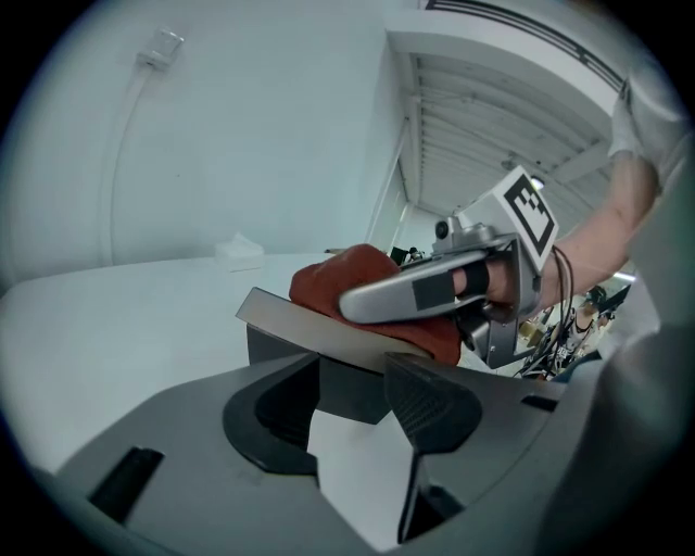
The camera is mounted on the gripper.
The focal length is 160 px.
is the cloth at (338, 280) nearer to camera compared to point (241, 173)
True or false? true
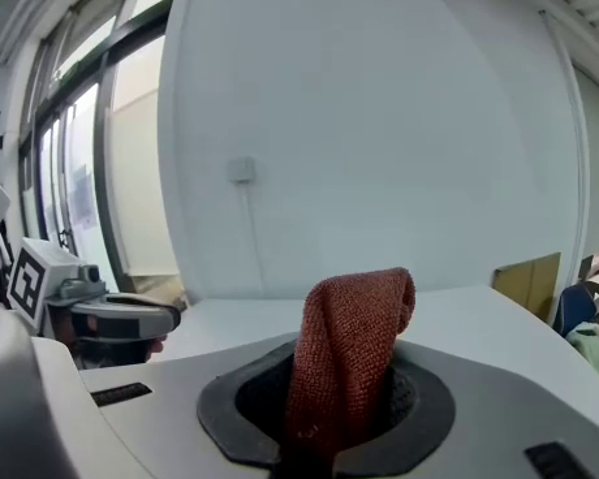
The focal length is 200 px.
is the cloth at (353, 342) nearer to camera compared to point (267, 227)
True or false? true
